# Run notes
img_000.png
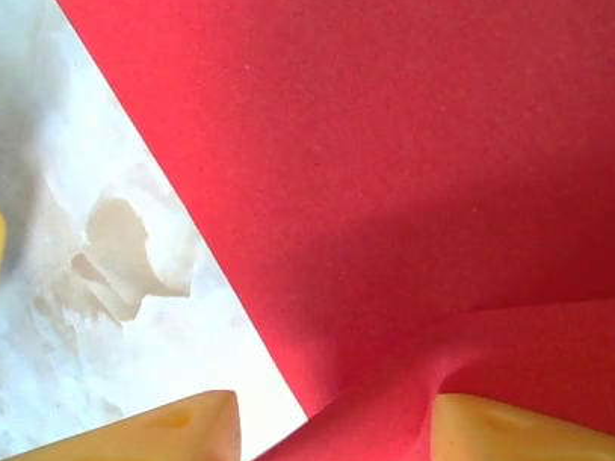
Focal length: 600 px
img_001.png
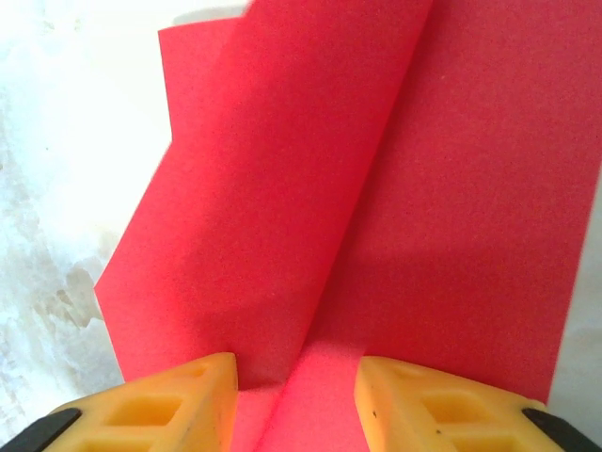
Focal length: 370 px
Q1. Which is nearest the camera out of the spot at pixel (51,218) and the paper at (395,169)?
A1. paper at (395,169)

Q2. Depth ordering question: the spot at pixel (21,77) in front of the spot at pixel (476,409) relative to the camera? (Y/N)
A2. N

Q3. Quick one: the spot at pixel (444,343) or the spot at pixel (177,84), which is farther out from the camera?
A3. spot at pixel (177,84)

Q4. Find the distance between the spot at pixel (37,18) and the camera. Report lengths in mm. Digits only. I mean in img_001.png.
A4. 126

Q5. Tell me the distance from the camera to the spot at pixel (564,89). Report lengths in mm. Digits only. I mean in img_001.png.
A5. 56

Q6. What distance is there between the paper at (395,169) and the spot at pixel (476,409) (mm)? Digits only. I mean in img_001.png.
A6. 47

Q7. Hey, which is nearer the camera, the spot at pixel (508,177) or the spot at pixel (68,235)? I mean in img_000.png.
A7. spot at pixel (508,177)

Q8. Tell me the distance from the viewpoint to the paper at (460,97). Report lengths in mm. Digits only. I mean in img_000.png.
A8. 67

